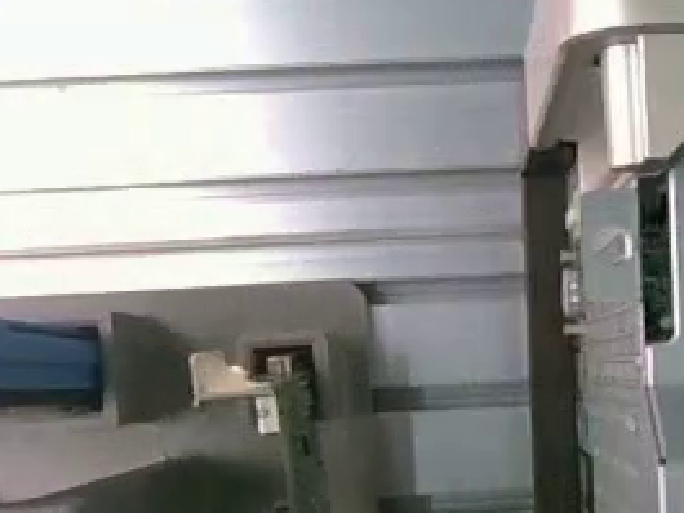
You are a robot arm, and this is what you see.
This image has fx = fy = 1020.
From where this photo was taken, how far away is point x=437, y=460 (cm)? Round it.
approximately 37 centimetres

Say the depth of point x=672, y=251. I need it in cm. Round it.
approximately 22 centimetres

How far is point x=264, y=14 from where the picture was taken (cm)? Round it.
approximately 39 centimetres

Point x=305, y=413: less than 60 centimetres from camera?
yes

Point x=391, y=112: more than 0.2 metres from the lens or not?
yes

